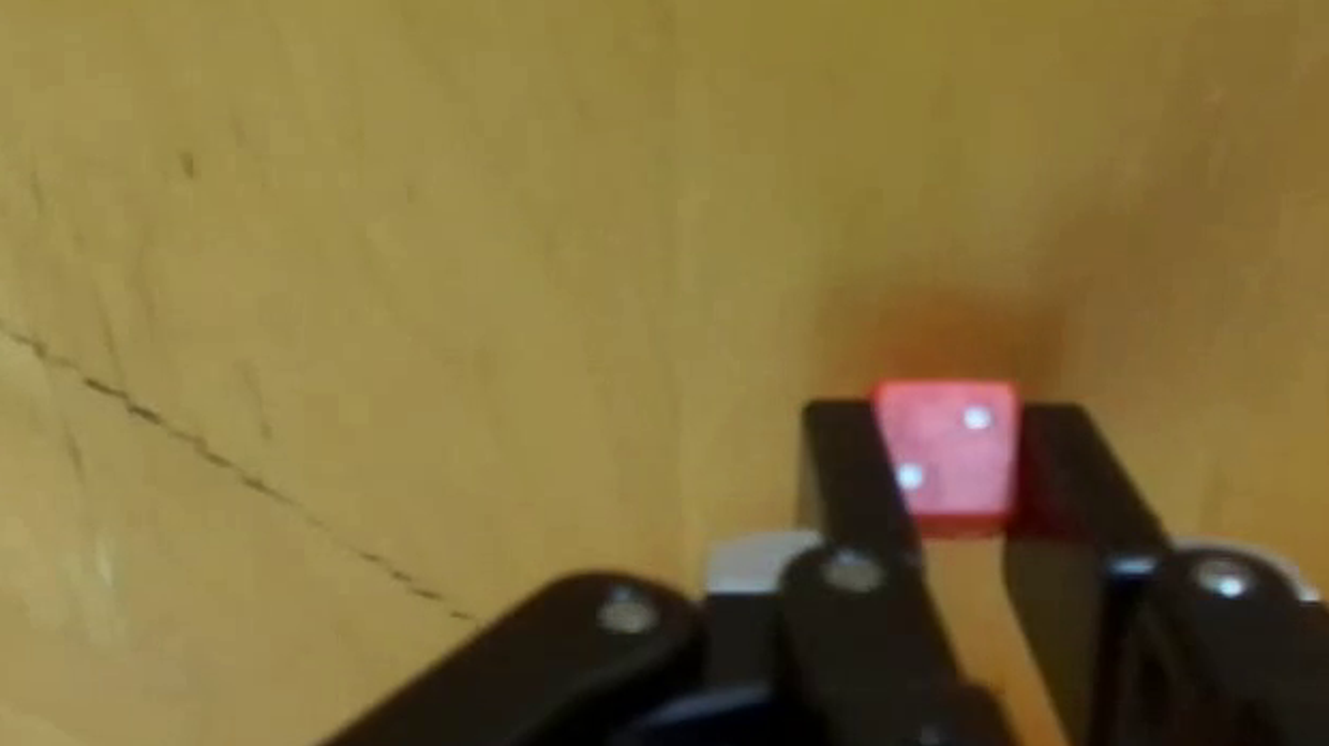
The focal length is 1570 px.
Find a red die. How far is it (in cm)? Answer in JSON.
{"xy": [950, 455], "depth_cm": 16.4}
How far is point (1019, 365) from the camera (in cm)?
17.7
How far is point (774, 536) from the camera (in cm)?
15.0
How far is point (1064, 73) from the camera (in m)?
0.16
